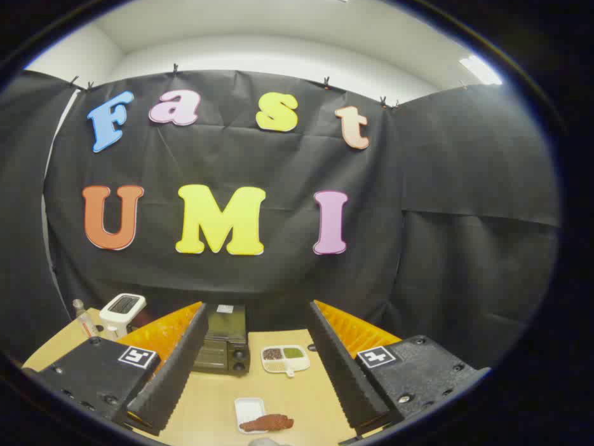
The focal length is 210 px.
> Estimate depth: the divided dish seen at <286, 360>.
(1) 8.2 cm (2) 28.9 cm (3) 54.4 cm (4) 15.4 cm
3
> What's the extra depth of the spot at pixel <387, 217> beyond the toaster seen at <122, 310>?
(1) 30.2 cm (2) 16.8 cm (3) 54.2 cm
3
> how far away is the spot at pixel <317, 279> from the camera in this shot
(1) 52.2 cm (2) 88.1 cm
2
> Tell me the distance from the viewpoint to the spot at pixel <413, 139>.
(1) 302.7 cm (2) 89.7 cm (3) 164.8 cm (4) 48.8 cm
2
